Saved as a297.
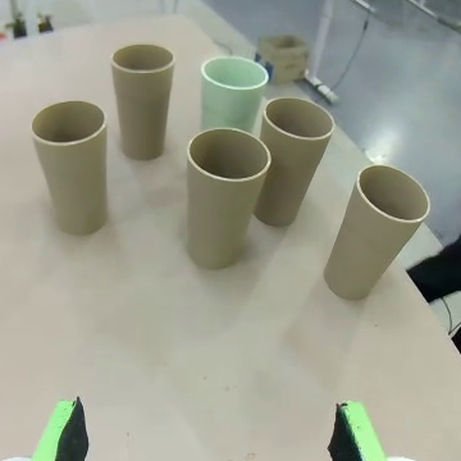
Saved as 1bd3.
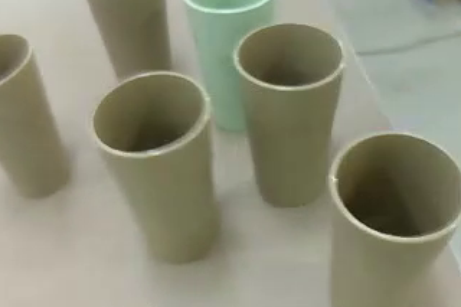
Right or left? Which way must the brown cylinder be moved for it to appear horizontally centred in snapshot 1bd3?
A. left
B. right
B.
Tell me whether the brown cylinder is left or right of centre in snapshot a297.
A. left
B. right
B.
